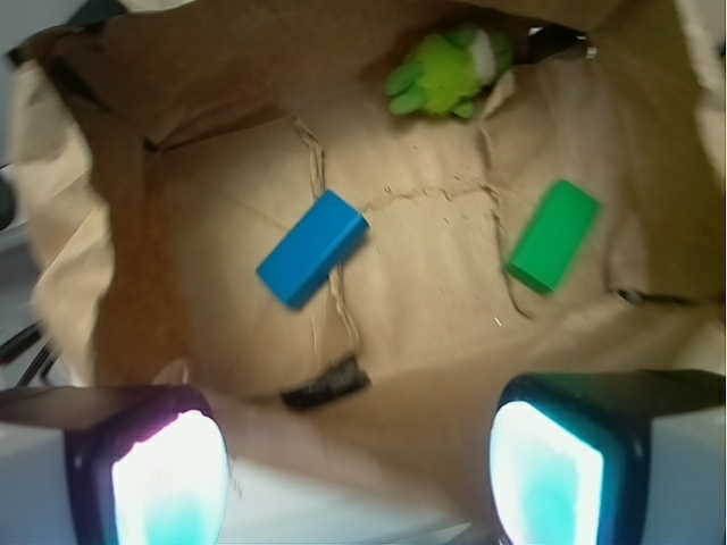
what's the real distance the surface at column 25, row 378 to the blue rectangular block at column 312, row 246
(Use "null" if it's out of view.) Roughly 21.7 cm
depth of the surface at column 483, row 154 Roughly 25.0 cm
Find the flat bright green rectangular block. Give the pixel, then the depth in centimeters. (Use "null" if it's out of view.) column 552, row 236, 22.9 cm
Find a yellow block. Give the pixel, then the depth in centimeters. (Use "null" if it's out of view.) null
